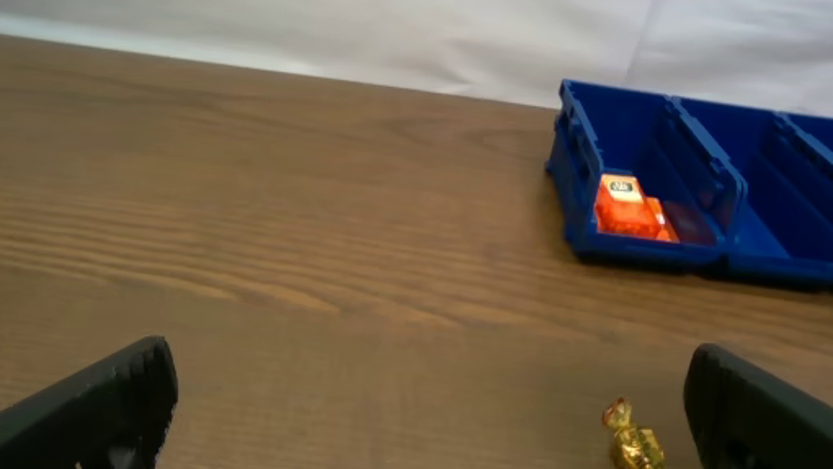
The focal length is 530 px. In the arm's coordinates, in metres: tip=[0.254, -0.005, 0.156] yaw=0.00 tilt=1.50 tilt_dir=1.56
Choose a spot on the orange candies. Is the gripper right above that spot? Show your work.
Orange candies: at (631, 205)
Where the gripper would land: below the picture
Gap right in the picture ≈ 0.157 m
Gap up in the picture ≈ 0.274 m
Picture right, in the arm's axes = (cos(yaw), sin(yaw)) = (cos(0.00), sin(0.00)) = (1.000, 0.000)
Picture up, in the arm's axes = (-sin(yaw), cos(yaw)) = (0.000, 1.000)
Move = gap right × picture right + gap up × picture up = 0.157 × (1.000, 0.000) + 0.274 × (0.000, 1.000) = (0.157, 0.274) m
Target = tip + move = (0.254, -0.005) + (0.157, 0.274) = (0.411, 0.269) m
Distance to move = √(0.157² + 0.274²) = 0.316 m
Lined up (within 0.02 m)? 0.316 ≥ 0.02, so no
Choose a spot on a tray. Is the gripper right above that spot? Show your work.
Tray: at (726, 195)
Where the gripper would land: below the picture
Gap right in the picture ≈ 0.205 m
Gap up in the picture ≈ 0.250 m
Picture right, in the arm's axes = (cos(yaw), sin(yaw)) = (cos(0.00), sin(0.00)) = (1.000, 0.000)
Picture up, in the arm's axes = (-sin(yaw), cos(yaw)) = (0.000, 1.000)
Move = gap right × picture right + gap up × picture up = 0.205 × (1.000, 0.000) + 0.250 × (0.000, 1.000) = (0.205, 0.250) m
Target = tip + move = (0.254, -0.005) + (0.205, 0.250) = (0.459, 0.245) m
Distance to move = √(0.205² + 0.250²) = 0.323 m
Lined up (within 0.02 m)? 0.323 ≥ 0.02, so no
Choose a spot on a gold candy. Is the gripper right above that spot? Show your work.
Gold candy: at (631, 442)
Where the gripper would land: below the picture
Gap right in the picture ≈ 0.119 m
Gap up in the picture ≈ 0.099 m
Picture right, in the arm's axes = (cos(yaw), sin(yaw)) = (cos(0.00), sin(0.00)) = (1.000, 0.000)
Picture up, in the arm's axes = (-sin(yaw), cos(yaw)) = (0.000, 1.000)
Move = gap right × picture right + gap up × picture up = 0.119 × (1.000, 0.000) + 0.099 × (0.000, 1.000) = (0.119, 0.099) m
Target = tip + move = (0.254, -0.005) + (0.119, 0.099) = (0.373, 0.094) m
Distance to move = √(0.119² + 0.099²) = 0.155 m
Lined up (within 0.02 m)? 0.155 ≥ 0.02, so no
